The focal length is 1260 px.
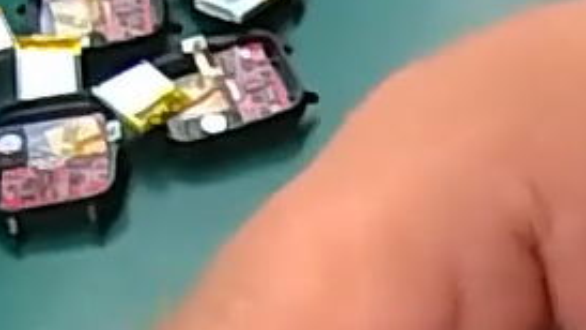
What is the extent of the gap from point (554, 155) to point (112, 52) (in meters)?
0.260

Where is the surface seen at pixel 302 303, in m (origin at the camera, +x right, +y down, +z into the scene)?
(0.001, 0.014, 0.124)

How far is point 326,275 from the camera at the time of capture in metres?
0.126

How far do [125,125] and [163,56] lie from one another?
0.111 feet

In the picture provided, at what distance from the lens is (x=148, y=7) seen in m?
0.392

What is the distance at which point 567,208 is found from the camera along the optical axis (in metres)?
0.137

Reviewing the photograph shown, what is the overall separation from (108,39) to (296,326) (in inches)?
10.87

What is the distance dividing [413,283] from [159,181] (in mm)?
230

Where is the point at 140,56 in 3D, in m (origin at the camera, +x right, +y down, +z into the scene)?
(-0.046, -0.033, 0.380)

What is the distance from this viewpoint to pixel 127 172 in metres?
0.348

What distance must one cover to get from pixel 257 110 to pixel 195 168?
26 millimetres

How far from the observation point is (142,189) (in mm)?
350

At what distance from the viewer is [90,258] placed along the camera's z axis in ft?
1.115

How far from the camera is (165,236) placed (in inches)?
13.50

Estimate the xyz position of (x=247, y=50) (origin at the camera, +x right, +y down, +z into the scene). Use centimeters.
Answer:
(-1.4, -3.4, 37.3)

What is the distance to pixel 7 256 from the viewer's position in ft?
1.118

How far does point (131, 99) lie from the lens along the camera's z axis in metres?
0.357
